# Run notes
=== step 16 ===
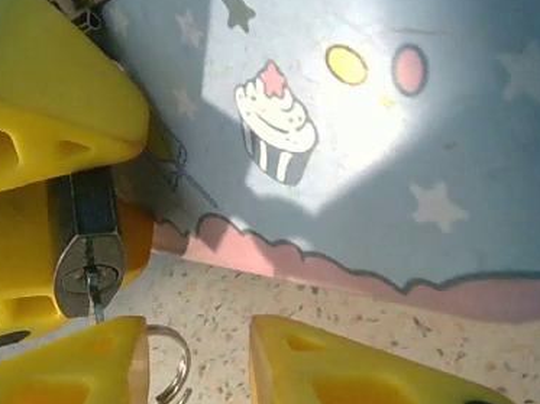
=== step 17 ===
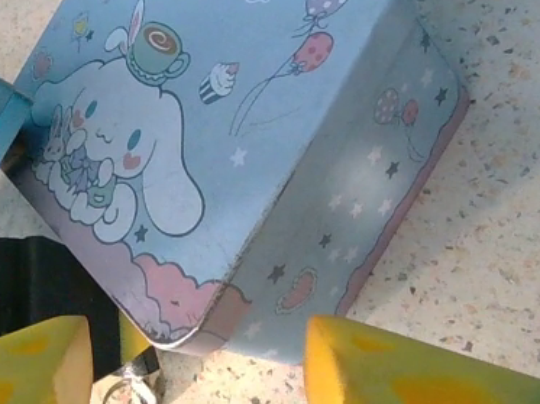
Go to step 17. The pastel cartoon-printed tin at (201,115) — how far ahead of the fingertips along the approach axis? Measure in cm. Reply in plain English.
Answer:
Approx. 10.0 cm.
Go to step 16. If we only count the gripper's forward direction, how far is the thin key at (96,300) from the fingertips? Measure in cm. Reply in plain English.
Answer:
1.6 cm.
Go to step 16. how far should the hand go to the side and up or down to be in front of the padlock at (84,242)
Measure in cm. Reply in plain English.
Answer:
Slide 1.9 cm to the left and 1.3 cm up.
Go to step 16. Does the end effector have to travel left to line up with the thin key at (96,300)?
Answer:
Yes.
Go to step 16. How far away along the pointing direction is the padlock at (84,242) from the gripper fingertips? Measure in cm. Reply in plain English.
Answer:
Approx. 1.0 cm.
